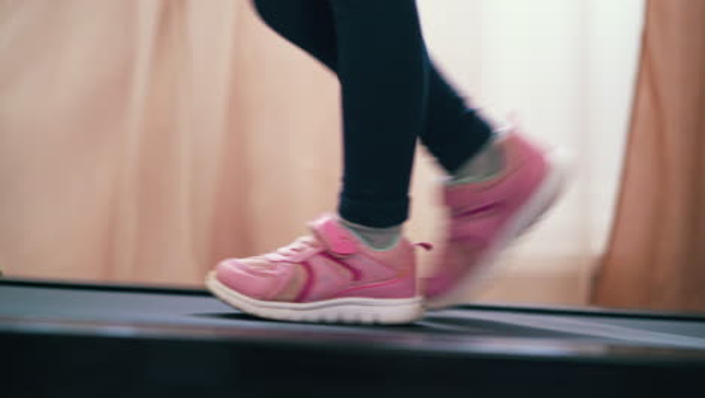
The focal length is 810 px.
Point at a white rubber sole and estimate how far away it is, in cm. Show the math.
Position in the image: (324, 308)
Opposite edges: (207, 287), (422, 314)
Apparent span = √((422 − 207)² + (314 − 287)²) = 217 px
Physical span ≈ 21.0 cm
Depth = focal length × physical span / apparent span = 810 × 21.0 / 217 = 78.4 cm
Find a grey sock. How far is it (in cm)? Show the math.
Position in the image: (375, 234)
Opposite edges: (341, 223), (398, 240)
Apparent span = √((398 − 341)² + (240 − 223)²) = 59 px
Physical span ≈ 5.8 cm
Depth = focal length × physical span / apparent span = 810 × 5.8 / 59 = 79.6 cm
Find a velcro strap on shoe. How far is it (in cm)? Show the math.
Position in the image: (333, 235)
Opposite edges: (314, 220), (354, 252)
Apparent span = √((354 − 314)² + (252 − 220)²) = 51 px
Physical span ≈ 5.0 cm
Depth = focal length × physical span / apparent span = 810 × 5.0 / 51 = 79.4 cm
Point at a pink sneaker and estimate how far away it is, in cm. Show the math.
Position in the image: (324, 281)
Opposite edges: (207, 279), (415, 281)
Apparent span = √((415 − 207)² + (281 − 279)²) = 208 px
Physical span ≈ 20.2 cm
Depth = focal length × physical span / apparent span = 810 × 20.2 / 208 = 78.7 cm
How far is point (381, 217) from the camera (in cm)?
77.6
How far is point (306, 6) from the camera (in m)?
0.800
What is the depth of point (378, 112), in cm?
73.5
